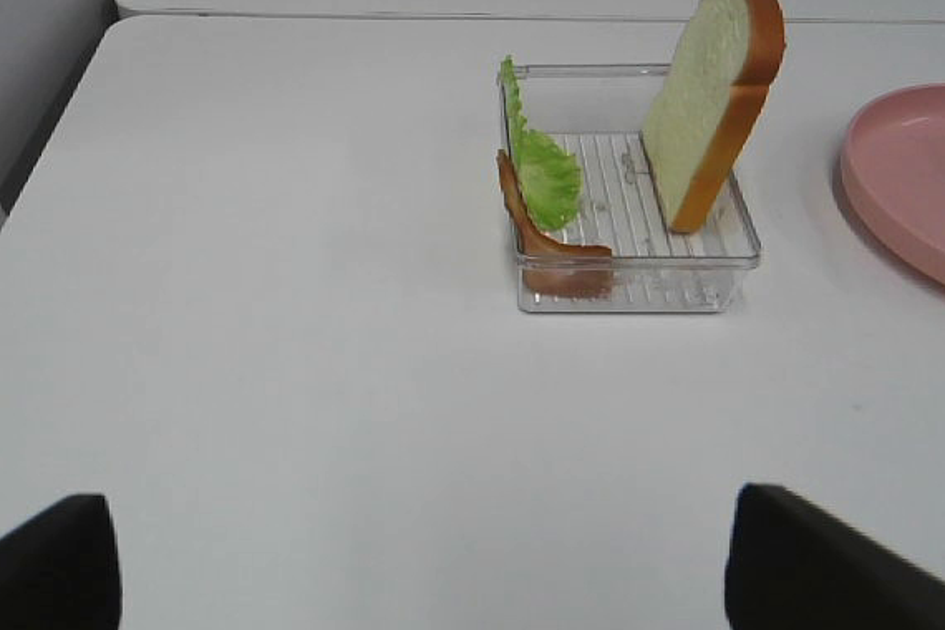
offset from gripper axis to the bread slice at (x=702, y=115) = right by 170 mm, up by 20 mm
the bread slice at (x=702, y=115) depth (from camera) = 481 mm
